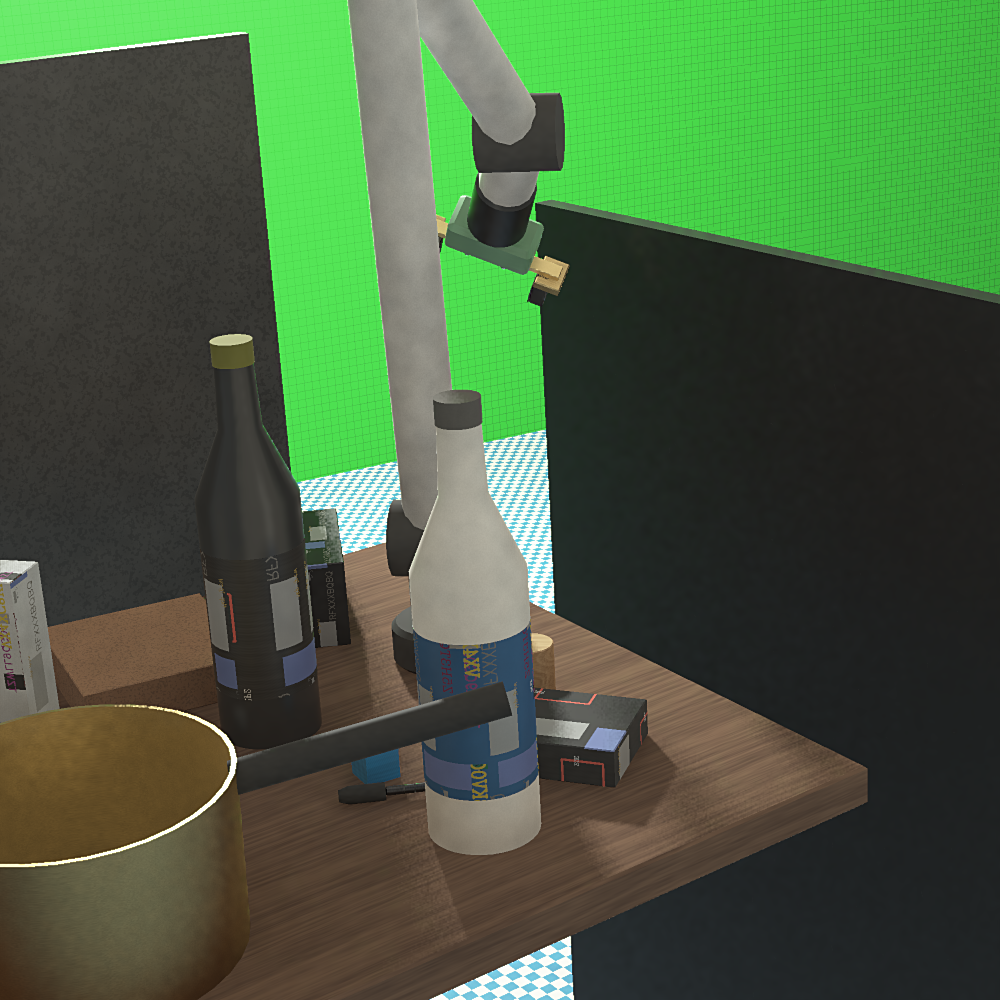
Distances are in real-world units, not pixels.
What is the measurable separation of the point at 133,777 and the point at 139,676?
23.0 cm

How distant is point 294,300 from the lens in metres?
4.417

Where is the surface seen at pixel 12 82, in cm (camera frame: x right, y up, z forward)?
(-43.6, 37.3, 171.4)

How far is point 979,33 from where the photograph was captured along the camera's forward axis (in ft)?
16.758

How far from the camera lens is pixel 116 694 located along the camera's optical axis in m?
1.448

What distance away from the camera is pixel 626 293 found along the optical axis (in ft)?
5.677

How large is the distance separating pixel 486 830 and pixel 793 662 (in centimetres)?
49.8

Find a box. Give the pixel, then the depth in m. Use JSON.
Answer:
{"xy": [137, 657], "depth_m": 1.497}

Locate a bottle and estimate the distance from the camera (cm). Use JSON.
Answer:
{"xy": [474, 647], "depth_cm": 120.1}

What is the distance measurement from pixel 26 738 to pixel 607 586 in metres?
0.766

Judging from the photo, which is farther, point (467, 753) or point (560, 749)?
point (560, 749)

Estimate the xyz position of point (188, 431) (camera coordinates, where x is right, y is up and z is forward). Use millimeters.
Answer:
(-309, 68, 1905)

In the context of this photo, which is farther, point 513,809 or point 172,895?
point 513,809

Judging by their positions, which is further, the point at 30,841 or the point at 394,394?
the point at 394,394

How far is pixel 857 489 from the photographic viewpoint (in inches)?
60.74

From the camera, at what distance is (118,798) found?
1.247 metres

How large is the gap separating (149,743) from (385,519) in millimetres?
3054

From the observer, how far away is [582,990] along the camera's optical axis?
2093 mm

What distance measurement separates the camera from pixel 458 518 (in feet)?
3.906
